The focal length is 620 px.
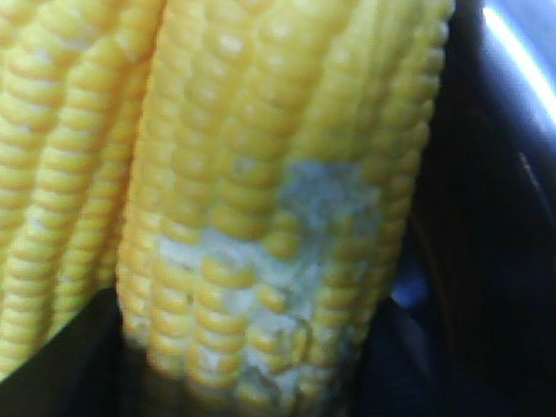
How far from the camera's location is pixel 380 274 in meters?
0.101

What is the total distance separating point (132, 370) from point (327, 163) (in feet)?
0.145

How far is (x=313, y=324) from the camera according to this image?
3.93 inches

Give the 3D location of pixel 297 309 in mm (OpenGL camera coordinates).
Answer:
(3, -16, -98)

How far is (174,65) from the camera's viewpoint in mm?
91

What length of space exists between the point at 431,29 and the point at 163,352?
0.211ft

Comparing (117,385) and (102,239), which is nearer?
(117,385)

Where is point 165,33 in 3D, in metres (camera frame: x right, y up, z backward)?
(-0.017, 0.026, -0.092)

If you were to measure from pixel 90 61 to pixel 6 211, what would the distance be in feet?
0.096

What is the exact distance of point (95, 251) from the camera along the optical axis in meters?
0.112

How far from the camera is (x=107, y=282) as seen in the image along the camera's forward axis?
0.360 ft

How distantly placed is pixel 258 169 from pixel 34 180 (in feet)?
0.131

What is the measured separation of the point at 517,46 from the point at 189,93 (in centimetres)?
5.5

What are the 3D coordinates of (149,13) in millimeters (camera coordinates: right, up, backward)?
(-20, 30, -95)

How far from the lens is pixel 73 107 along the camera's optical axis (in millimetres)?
99

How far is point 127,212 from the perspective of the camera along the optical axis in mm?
107

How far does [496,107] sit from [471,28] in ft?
0.047

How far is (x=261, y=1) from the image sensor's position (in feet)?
0.274

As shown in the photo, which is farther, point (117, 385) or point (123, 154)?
point (123, 154)

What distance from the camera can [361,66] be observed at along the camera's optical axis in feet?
0.278
